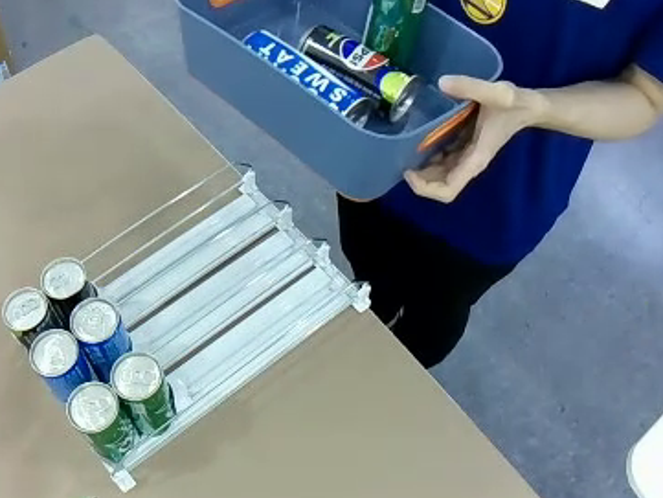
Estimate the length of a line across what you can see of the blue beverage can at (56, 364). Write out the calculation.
Physical size ≈ 4.9 cm
Edges: (41, 376), (79, 347)
Apparent size = √((79 − 41)² + (376 − 347)²) = 48 px
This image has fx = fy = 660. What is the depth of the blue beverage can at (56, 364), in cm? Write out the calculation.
Distance = focal length × physical size / apparent size = 660 × 4.9 / 48 = 67.4 cm
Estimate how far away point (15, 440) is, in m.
0.751
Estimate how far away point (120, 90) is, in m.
0.980
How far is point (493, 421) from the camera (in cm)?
171.7
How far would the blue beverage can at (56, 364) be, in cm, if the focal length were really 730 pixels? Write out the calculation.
Distance = focal length × physical size / apparent size = 730 × 4.9 / 48 = 74.5 cm
